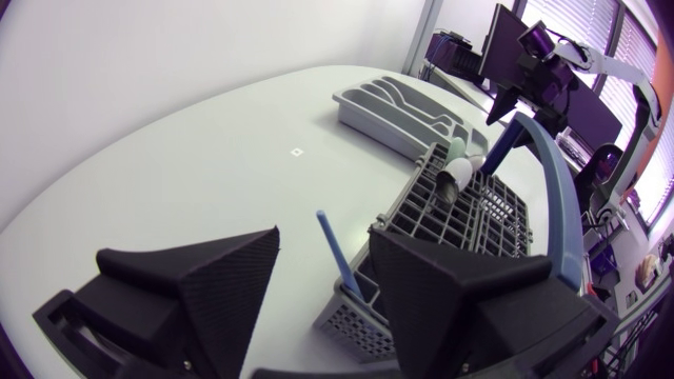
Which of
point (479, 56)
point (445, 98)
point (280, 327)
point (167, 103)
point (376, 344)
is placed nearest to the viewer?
point (376, 344)

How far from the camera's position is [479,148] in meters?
0.545

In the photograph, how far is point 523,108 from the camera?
1292 mm

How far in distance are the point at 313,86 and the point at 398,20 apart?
0.849 meters

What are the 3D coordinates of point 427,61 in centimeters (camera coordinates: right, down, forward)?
(63.8, -70.4, 131.6)

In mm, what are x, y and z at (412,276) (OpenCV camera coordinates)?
(25, 31, 62)

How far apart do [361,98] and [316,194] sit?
0.272 meters

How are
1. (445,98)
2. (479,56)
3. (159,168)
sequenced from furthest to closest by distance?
(479,56), (445,98), (159,168)

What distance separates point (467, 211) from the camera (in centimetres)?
18.7

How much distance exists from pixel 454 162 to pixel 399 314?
0.516 feet

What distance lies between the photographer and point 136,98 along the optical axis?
32.7cm

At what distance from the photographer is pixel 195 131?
0.378 metres

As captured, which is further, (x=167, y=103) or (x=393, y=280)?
(x=167, y=103)

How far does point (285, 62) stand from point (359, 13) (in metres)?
0.402

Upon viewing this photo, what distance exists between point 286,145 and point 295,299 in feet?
0.822

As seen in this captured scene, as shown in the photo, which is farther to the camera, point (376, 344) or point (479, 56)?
point (479, 56)

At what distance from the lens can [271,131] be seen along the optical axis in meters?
0.418

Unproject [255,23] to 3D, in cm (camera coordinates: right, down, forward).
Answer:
(-16.9, -34.9, 46.6)

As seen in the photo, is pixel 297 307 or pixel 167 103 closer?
pixel 297 307

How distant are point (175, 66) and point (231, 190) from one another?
295 millimetres

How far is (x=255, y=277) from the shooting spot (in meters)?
0.077

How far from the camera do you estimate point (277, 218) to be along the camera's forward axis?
0.938 ft

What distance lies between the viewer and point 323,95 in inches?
22.37
